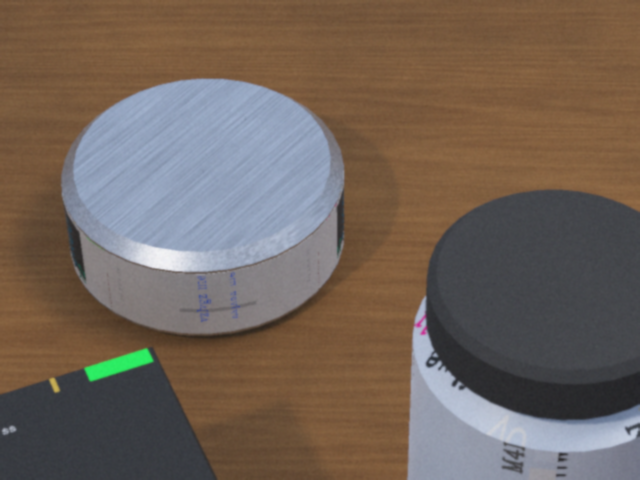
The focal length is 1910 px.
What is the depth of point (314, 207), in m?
0.557
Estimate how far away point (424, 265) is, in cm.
58.8
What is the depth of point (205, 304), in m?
0.553
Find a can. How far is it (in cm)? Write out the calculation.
Location: (204, 206)
Edge pixels: (64, 207), (343, 207)
Size in the image = 343 − 64 = 279 px
Physical size ≈ 8.3 cm
Depth = focal length × physical size ÷ size in the image = 1910 × 8.3 ÷ 279 = 56.8 cm
